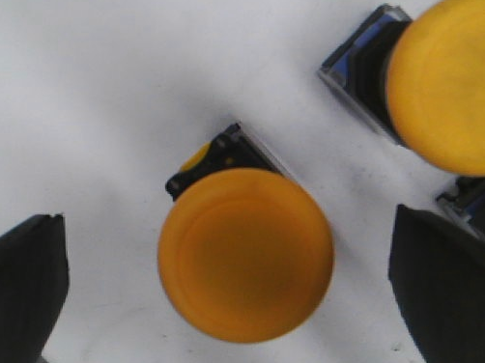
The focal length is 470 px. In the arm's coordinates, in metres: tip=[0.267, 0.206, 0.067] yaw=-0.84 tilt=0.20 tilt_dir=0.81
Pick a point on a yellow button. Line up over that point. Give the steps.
Yellow button: at (245, 253)
Where the gripper would land: (227, 272)
Error right in the picture ≈ 0.003 m
Error up in the picture ≈ 0.011 m
Picture right, in the arm's axes = (cos(yaw), sin(yaw)) = (cos(-0.84), sin(-0.84)) = (0.667, -0.745)
Picture up, in the arm's axes = (-sin(yaw), cos(yaw)) = (0.745, 0.667)
Move = error right × picture right + error up × picture up = 0.003 × (0.667, -0.745) + 0.011 × (0.745, 0.667) = (0.010, 0.005) m
Target = tip + move = (0.267, 0.206) + (0.010, 0.005) = (0.277, 0.211) m
Length of the move = √(0.010² + 0.005²) = 0.011 m
Lined up to begin with (within 0.02 m)? 0.011 < 0.02, so yes
